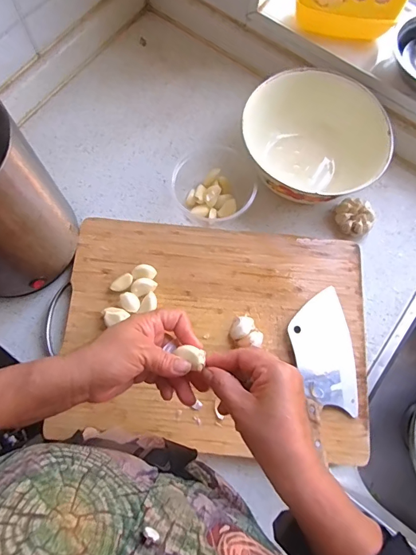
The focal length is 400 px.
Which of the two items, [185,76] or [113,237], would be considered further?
[185,76]

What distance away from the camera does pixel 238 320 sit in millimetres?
525

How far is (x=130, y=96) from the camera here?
2.174ft

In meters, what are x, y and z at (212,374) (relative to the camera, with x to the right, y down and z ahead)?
(0.004, 0.087, 0.361)

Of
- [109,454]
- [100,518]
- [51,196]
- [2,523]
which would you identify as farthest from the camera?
[51,196]

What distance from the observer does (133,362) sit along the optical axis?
1.132 feet

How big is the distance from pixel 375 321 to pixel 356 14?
0.422m

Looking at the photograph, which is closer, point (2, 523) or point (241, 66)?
point (2, 523)

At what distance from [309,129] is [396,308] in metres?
0.294

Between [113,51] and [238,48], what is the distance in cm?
21.3

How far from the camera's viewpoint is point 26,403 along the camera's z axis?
0.328 m

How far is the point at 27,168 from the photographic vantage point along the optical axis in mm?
397

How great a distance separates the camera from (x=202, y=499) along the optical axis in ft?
0.952

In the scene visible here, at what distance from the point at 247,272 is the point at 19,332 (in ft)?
1.040

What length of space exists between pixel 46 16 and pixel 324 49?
41.4cm

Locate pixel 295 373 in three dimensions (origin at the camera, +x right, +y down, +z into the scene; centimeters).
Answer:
(7.4, 8.1, 34.0)

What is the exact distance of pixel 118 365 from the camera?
13.39 inches

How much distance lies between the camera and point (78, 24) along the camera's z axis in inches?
25.21

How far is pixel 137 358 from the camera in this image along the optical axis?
0.346 meters

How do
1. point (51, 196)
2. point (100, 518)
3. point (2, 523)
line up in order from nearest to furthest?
point (2, 523), point (100, 518), point (51, 196)

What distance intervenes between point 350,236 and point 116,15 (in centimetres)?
53.9

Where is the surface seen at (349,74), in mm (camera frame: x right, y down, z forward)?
(211, -304, 604)

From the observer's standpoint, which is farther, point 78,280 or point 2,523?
point 78,280
